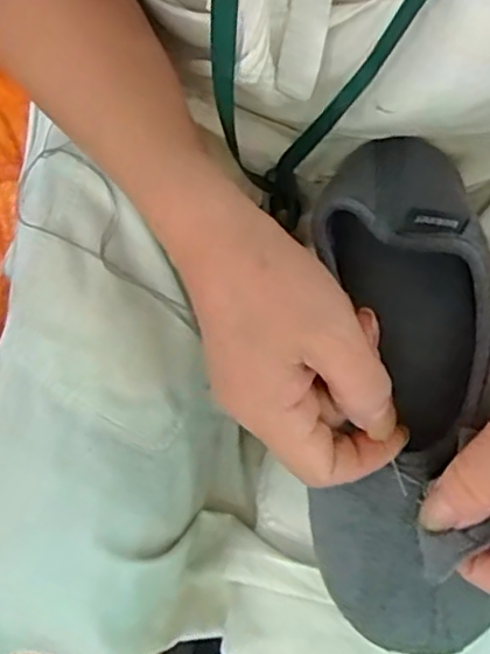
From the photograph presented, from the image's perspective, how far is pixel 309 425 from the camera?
290 mm

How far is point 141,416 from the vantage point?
1.190 ft

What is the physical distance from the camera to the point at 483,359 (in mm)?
326

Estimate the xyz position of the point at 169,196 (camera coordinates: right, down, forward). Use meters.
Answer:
(-0.032, -0.055, 0.285)

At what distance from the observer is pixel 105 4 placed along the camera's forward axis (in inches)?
11.62

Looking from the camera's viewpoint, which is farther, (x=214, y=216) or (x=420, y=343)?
(x=420, y=343)

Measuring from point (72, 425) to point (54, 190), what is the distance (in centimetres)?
13.8

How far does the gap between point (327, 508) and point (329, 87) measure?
190mm

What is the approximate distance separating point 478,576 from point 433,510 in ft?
0.092

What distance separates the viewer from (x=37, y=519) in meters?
0.344

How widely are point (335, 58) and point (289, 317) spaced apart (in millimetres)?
108

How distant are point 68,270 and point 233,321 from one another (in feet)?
0.449

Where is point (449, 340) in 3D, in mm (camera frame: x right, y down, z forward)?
(102, 6, 359)

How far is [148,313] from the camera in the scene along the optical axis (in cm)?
37.1

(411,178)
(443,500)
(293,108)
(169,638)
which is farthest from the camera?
(169,638)

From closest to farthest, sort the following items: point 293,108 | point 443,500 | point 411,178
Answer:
point 443,500
point 293,108
point 411,178

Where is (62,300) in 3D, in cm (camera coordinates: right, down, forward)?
(-9.9, -1.5, 37.1)

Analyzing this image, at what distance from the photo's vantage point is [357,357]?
11.17 inches

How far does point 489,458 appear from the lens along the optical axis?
0.273 metres

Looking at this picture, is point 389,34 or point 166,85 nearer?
point 389,34

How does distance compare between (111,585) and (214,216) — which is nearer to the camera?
(214,216)

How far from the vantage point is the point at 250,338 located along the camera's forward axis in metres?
0.275
